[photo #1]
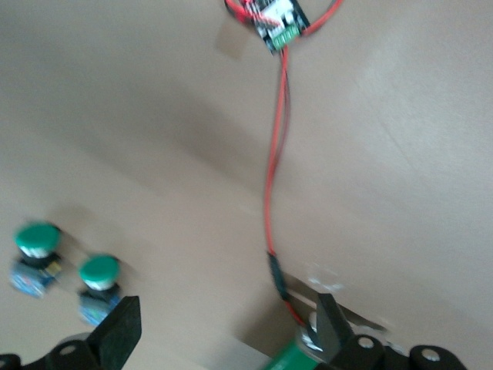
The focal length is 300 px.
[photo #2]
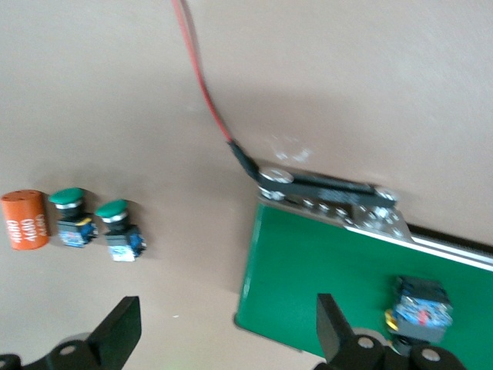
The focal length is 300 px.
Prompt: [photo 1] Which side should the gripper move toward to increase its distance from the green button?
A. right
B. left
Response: A

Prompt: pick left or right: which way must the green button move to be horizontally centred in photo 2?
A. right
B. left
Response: A

